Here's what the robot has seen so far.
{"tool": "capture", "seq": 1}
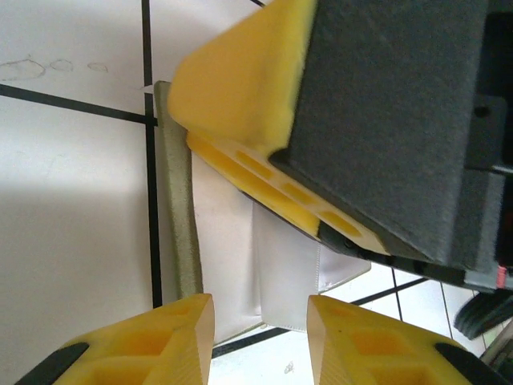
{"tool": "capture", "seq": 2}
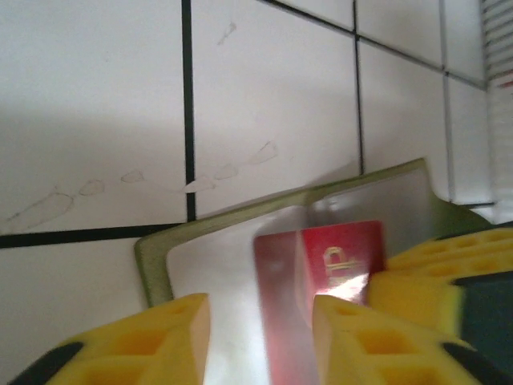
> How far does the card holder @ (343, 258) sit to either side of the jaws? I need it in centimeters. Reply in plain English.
That's 3.4 cm right.
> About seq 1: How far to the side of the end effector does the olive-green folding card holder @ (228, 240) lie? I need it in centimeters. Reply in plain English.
Just about 1.4 cm left.
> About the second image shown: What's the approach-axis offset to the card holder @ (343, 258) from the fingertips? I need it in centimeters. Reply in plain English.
3.7 cm from the fingertips.
